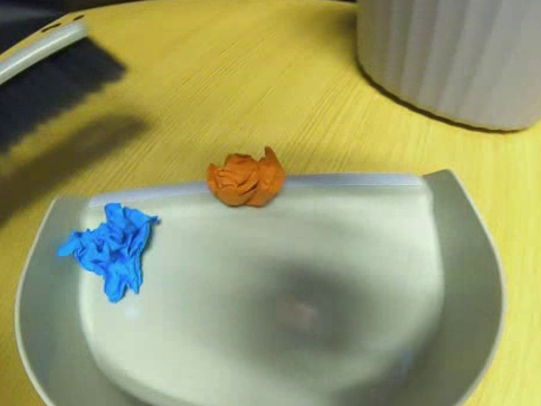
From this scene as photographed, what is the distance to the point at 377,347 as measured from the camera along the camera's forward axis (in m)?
0.135

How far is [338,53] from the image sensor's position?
1.121 feet

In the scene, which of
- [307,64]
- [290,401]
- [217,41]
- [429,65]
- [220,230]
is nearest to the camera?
[290,401]

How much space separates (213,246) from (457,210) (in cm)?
10.9

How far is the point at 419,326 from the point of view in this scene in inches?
5.40

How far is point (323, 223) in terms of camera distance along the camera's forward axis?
0.168m

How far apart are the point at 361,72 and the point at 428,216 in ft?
0.678

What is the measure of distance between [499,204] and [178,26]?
0.426m

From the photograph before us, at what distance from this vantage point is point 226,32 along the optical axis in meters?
0.397

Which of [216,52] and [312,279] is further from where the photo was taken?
[216,52]

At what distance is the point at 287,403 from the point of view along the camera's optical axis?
124 millimetres

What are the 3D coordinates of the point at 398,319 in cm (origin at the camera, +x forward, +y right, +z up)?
(14.1, 5.4, -5.2)

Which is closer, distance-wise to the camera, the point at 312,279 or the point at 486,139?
the point at 312,279

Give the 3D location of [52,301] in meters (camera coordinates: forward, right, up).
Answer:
(0.139, -0.095, -0.043)

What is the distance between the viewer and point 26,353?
105 mm

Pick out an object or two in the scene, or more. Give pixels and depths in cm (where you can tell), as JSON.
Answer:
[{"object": "grey dustpan", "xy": [269, 332], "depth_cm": 14.4}, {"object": "orange scrap", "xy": [244, 178], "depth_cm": 17.5}, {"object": "bin", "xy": [472, 1]}, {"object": "broom", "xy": [11, 102]}, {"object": "blue crumpled scrap", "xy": [111, 246], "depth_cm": 16.1}]

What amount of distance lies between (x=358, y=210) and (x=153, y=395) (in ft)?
0.418

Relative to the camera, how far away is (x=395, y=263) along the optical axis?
15.5cm
